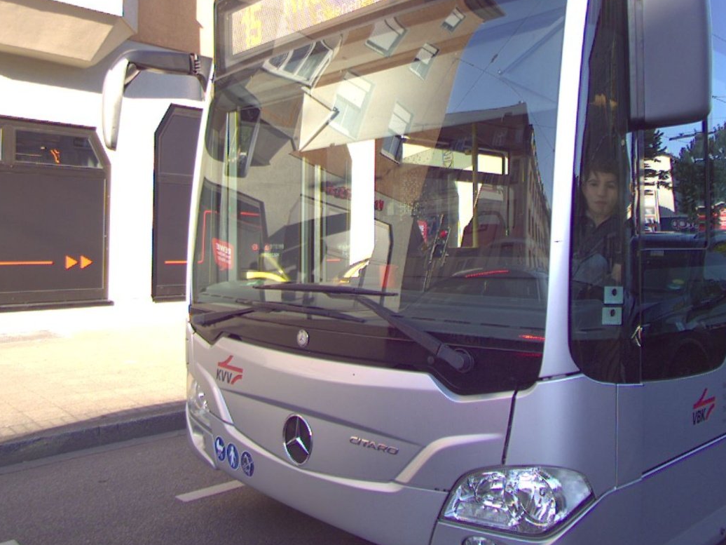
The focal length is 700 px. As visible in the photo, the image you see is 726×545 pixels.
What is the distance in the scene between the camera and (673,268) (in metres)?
2.79

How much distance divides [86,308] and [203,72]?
21.2 ft

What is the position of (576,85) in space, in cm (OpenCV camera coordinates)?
(69, -59, 235)

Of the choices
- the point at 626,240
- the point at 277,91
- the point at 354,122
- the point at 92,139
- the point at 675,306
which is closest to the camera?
the point at 626,240

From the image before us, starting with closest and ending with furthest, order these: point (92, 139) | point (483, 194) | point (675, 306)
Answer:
point (675, 306) < point (483, 194) < point (92, 139)

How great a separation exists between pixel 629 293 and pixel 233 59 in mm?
2339

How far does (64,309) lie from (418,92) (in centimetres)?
770

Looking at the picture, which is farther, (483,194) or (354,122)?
(483,194)

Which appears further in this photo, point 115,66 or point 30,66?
point 30,66

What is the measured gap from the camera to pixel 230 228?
401 cm

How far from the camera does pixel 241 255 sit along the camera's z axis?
4042 mm

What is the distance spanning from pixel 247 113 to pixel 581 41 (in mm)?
2186

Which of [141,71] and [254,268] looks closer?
[141,71]

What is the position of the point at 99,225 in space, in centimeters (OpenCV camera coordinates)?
(-380, -64, 969)

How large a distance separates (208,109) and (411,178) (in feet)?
4.03

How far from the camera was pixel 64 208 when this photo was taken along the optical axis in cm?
925

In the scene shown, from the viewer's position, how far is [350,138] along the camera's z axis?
3279 millimetres

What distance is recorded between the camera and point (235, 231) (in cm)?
409

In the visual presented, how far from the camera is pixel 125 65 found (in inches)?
146

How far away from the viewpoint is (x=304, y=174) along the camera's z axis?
4.69 metres

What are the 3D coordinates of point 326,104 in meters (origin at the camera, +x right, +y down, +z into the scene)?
(-0.18, -0.80, 3.43)

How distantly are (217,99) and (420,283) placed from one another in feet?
6.14

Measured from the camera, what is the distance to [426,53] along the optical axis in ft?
9.95
